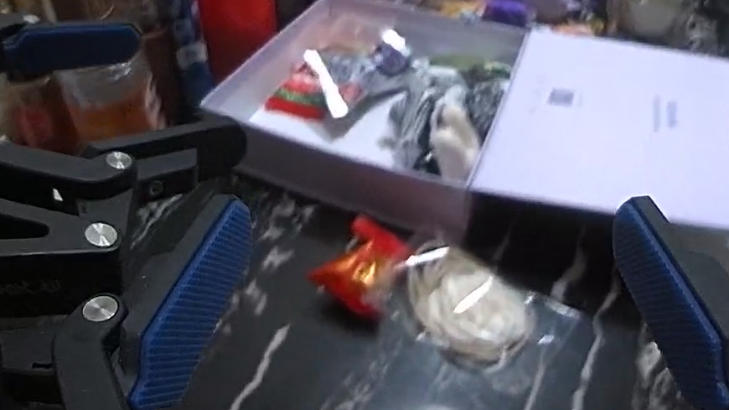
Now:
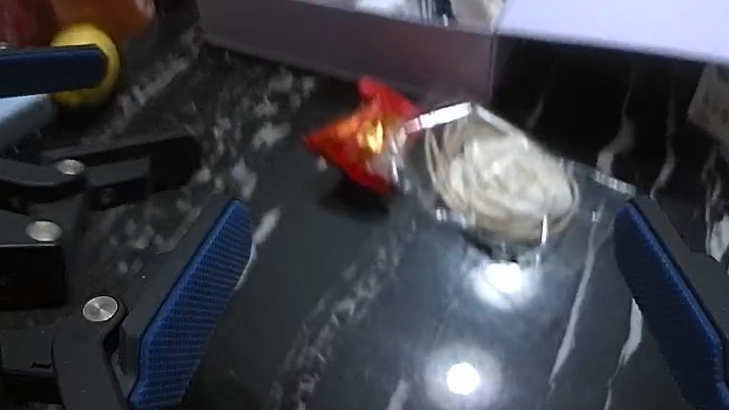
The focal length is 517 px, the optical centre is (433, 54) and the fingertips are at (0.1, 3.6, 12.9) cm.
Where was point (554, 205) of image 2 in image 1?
[512, 332]
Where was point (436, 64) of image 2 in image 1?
[419, 205]
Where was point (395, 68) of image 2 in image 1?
[383, 204]
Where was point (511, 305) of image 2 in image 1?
out of view
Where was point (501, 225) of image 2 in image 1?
[468, 348]
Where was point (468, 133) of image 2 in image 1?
[445, 269]
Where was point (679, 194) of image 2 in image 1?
[618, 318]
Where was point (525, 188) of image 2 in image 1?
[489, 319]
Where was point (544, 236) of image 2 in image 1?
[502, 357]
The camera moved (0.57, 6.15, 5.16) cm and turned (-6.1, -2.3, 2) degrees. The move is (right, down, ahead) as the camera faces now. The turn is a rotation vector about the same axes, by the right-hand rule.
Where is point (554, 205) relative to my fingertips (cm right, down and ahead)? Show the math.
In image 1: (512, 332)
Lens distortion: too large to triangulate
Depth by eye ~ 23.9 cm
Right of the camera ~ 5.9 cm
Down from the camera ~ 7.3 cm
From the fingertips = (right, down, depth) - fingertips = (5.9, 7.3, 23.9) - (0.1, 3.6, 12.9) = (5.8, 3.7, 11.0) cm
Would closing now pinch that exact spot? no
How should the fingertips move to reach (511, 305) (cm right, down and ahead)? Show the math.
In image 1: out of view, so can't triangulate
Depth by eye ~ 21.1 cm
Right of the camera ~ 3.5 cm
Down from the camera ~ 11.3 cm
From the fingertips = (right, down, depth) - fingertips = (3.5, 11.3, 21.1) - (0.1, 3.6, 12.9) = (3.4, 7.7, 8.2) cm
Would closing now pinch that exact spot? no
